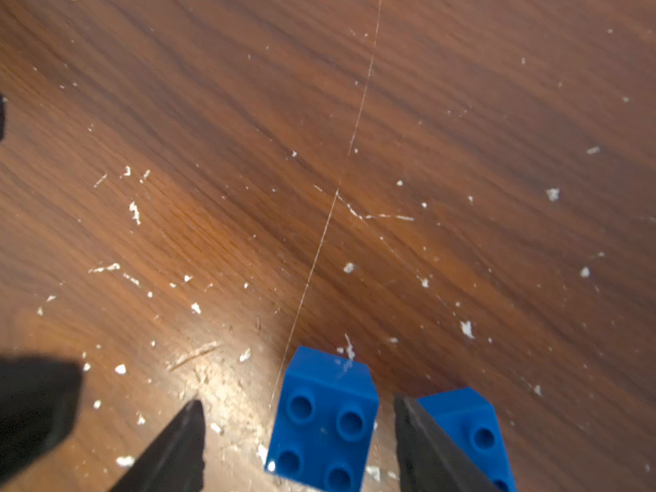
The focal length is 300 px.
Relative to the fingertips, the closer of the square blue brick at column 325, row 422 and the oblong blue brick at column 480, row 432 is the square blue brick.
